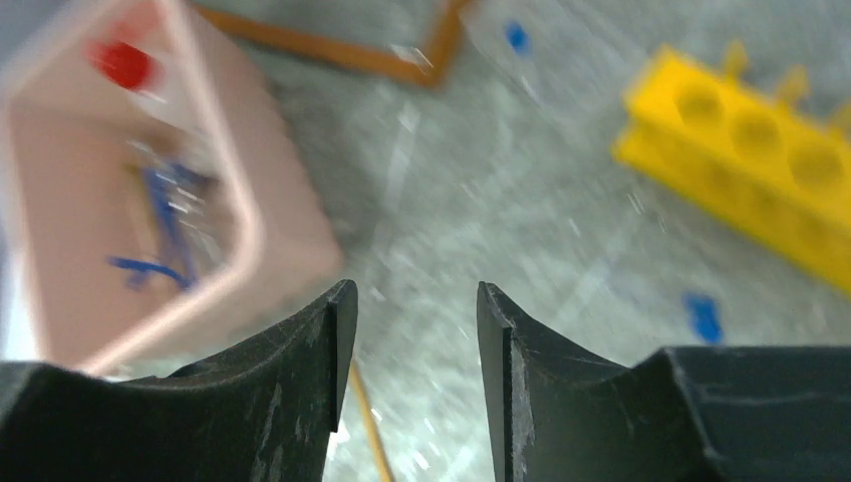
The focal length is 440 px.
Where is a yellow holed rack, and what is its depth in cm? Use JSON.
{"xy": [719, 140], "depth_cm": 23.5}
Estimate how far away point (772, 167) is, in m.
0.23
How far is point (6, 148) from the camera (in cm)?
36.7
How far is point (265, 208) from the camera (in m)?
0.29
